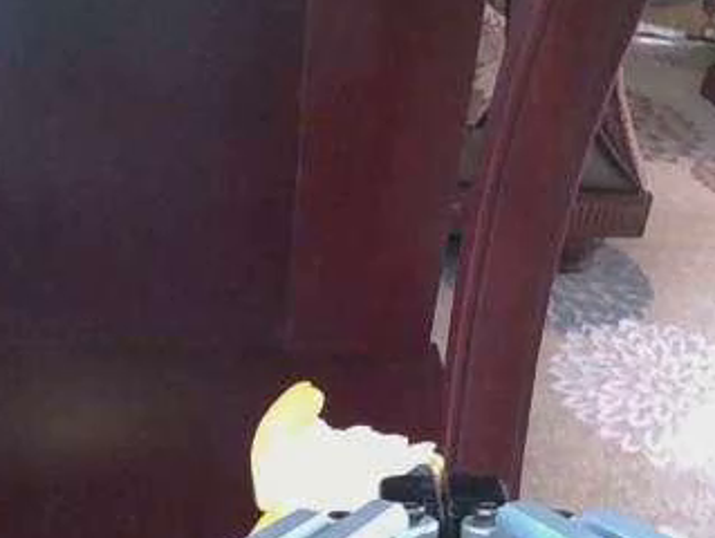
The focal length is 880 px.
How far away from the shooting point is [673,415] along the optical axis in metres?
1.167

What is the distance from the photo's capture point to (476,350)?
0.677m

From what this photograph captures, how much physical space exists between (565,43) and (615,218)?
0.918 metres

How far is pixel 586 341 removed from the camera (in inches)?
51.55

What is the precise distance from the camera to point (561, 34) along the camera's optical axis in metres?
0.524

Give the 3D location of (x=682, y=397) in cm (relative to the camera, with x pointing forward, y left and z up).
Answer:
(120.4, -45.6, -18.0)

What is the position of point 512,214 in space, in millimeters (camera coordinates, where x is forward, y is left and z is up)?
(622, -111, 39)

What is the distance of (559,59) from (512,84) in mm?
32

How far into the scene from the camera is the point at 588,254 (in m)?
1.535

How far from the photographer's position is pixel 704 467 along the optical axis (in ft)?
3.554

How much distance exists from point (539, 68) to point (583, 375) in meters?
0.774

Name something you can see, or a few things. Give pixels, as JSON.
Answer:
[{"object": "yellow scrap", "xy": [294, 440]}]

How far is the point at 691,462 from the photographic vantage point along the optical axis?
42.72 inches

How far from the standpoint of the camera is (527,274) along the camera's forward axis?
0.652 metres

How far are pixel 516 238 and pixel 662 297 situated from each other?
35.65 inches
